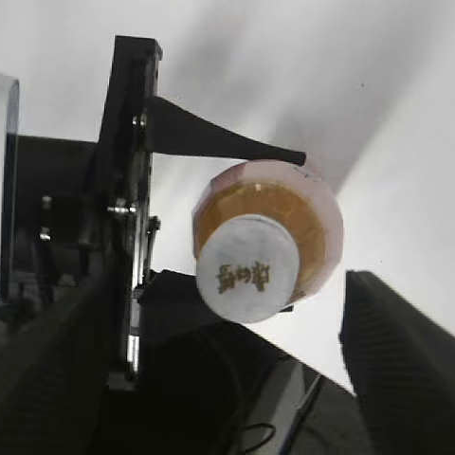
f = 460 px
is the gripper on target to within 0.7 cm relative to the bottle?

No.

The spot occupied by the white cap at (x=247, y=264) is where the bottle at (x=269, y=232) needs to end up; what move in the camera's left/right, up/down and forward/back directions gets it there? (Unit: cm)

0.6 left; 0.9 down; 0.4 back

